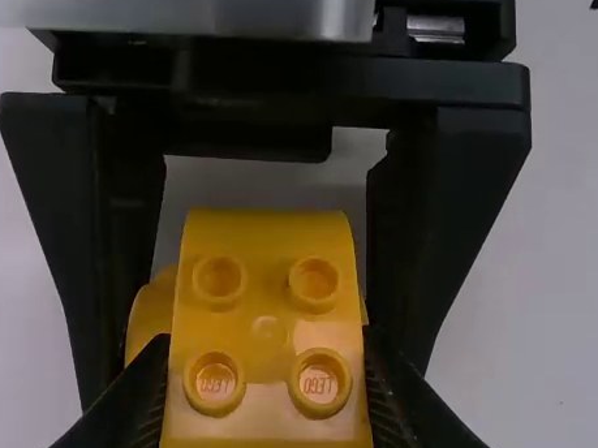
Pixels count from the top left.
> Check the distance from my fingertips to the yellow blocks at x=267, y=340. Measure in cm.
1.1cm
